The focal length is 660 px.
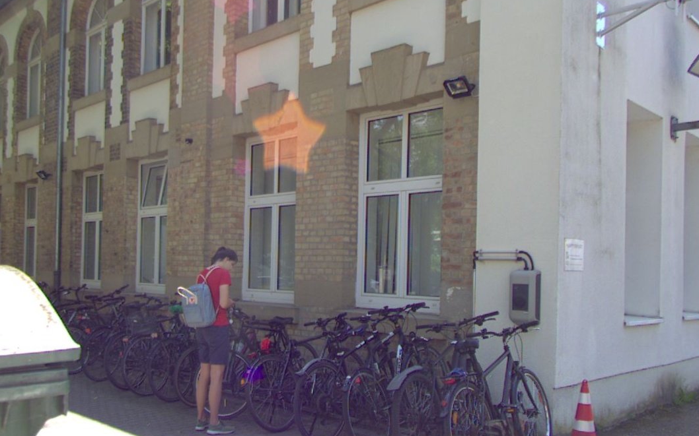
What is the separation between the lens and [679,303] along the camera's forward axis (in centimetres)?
991

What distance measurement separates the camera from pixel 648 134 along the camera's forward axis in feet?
27.8

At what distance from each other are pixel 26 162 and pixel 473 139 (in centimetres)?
1079

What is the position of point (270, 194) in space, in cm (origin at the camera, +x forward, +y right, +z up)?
(909, -110, 31)

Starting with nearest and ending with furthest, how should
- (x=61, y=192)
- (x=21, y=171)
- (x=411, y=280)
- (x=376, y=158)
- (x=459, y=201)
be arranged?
(x=459, y=201), (x=411, y=280), (x=376, y=158), (x=61, y=192), (x=21, y=171)

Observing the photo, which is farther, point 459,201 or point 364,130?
point 364,130

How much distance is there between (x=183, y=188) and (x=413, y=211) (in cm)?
368

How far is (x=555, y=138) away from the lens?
626 centimetres

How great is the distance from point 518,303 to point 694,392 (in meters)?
4.09

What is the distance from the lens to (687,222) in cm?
998

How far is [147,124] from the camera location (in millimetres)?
10564

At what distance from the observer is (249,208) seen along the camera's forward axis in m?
9.37

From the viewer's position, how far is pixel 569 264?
20.5ft

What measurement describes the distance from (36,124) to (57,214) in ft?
8.39

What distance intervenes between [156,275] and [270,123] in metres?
3.72

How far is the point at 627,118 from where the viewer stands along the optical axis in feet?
23.8

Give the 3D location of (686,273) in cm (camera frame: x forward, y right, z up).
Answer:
(882, 407, -68)

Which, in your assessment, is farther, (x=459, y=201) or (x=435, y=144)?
(x=435, y=144)

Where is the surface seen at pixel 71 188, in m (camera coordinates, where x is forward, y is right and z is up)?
(12.44, -5.53, 0.58)

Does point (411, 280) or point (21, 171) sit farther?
point (21, 171)

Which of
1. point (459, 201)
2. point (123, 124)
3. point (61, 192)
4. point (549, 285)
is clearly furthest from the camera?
point (61, 192)

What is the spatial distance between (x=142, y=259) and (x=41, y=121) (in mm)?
4624

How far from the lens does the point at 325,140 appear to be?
8.12 metres
